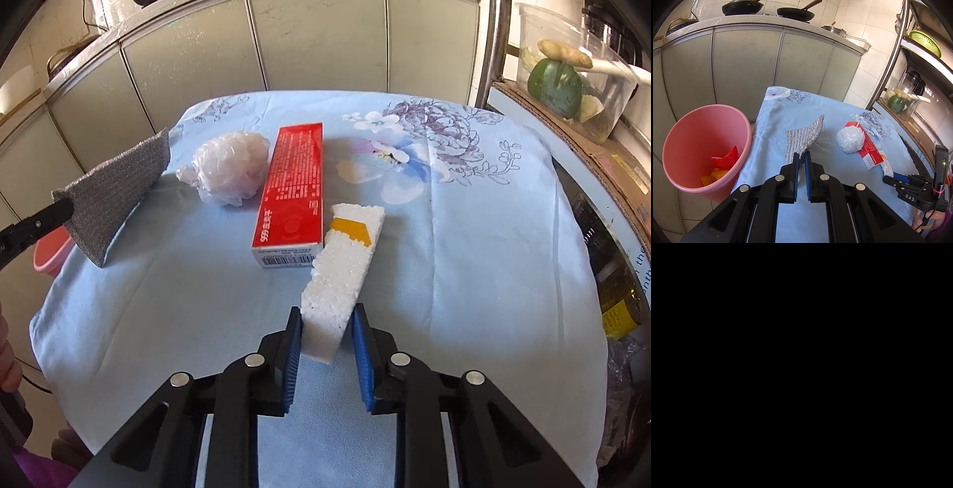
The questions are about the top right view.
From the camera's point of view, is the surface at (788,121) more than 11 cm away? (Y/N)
Y

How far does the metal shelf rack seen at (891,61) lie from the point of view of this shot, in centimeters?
Depth: 36.7 cm.

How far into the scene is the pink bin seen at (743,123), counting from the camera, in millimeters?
Roughly 225 mm from the viewpoint.

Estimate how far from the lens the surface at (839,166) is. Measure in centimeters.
It's about 20.9 cm away.

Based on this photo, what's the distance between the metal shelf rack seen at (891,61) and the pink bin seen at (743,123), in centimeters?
approx 65.5 cm

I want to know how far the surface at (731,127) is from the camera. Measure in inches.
Somewhere near 10.4 in.

